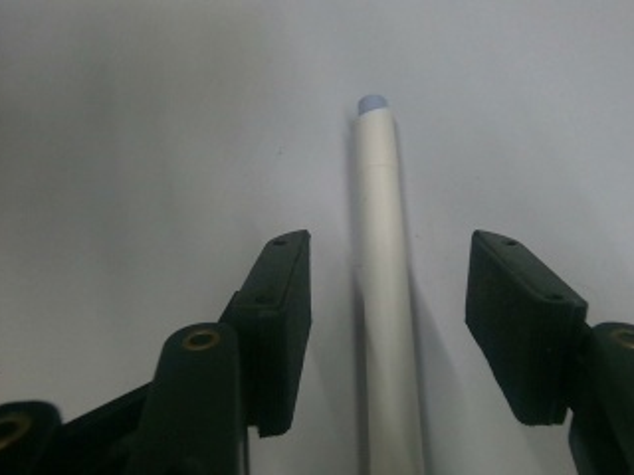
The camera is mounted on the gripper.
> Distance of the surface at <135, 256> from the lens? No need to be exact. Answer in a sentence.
The photo places the surface at <135, 256> at a depth of 14 cm.
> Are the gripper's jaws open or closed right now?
Open
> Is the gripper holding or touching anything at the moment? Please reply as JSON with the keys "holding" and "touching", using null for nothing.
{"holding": null, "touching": null}
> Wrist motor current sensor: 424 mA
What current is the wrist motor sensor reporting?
The wrist motor current sensor reads 424 mA.
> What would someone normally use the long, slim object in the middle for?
Writing or drawing
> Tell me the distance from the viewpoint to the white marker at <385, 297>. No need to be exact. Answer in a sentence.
In this image, the depth of the white marker at <385, 297> is roughly 12 cm.
